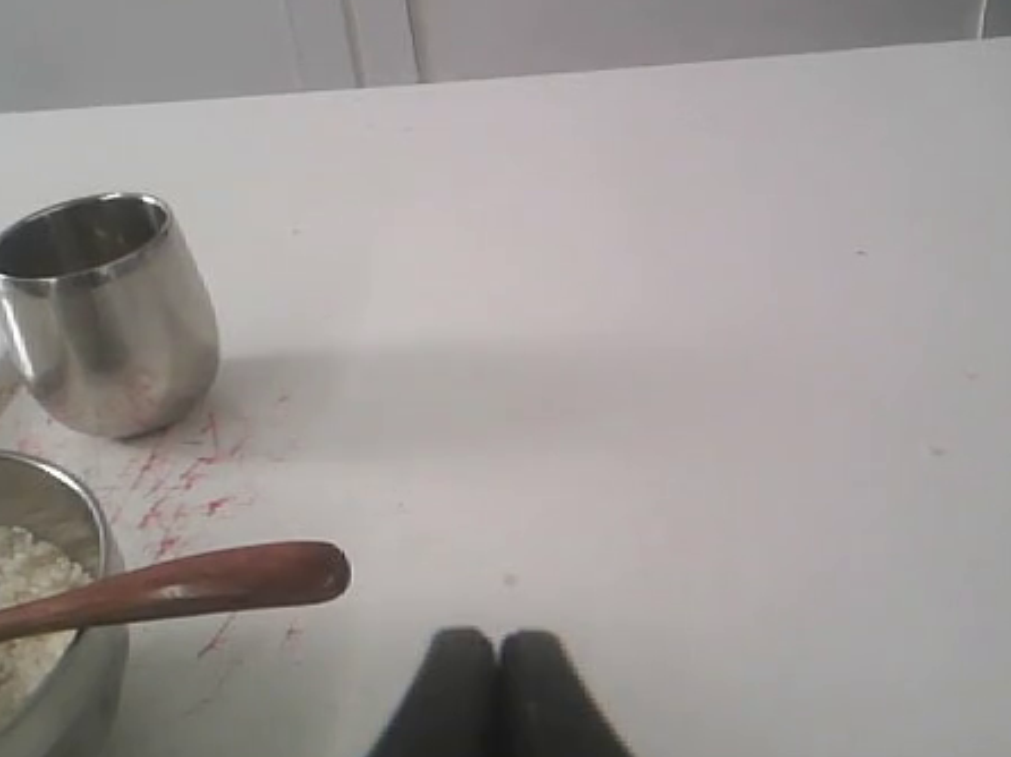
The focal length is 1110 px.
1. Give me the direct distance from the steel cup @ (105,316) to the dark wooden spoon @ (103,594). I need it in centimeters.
16.7 cm.
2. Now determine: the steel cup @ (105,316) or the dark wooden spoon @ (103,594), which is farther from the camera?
The steel cup.
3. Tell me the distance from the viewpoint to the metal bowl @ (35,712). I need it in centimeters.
25.2 cm.
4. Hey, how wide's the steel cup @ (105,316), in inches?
3.0 in.
